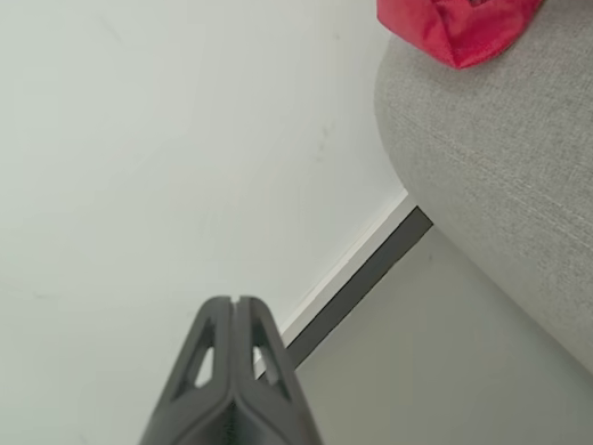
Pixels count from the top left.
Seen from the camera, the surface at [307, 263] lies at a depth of 78 cm.
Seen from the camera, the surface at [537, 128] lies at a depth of 27 cm.
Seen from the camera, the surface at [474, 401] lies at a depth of 60 cm.
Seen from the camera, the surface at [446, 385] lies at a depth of 64 cm.
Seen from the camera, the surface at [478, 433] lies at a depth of 58 cm.
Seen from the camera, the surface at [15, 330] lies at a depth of 70 cm.
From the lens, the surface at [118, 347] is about 76 cm away.
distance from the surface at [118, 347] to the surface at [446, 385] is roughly 44 cm
